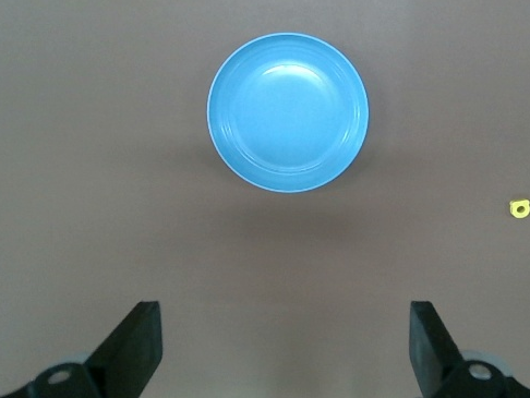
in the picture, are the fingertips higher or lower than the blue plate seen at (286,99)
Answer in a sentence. In the picture, the fingertips appear lower than the blue plate seen at (286,99).
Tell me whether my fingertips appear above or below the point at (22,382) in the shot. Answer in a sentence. In the shot, the fingertips are above the point at (22,382).
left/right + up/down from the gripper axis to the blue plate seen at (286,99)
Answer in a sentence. In the gripper's own frame, pointing the fingers straight at the blue plate seen at (286,99) calls for a shift of 2.4 cm to the left and 9.4 cm up.
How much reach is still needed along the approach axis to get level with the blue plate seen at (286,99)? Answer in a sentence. In the gripper's forward direction, the gap from the tips to the blue plate seen at (286,99) measures 37.7 cm.
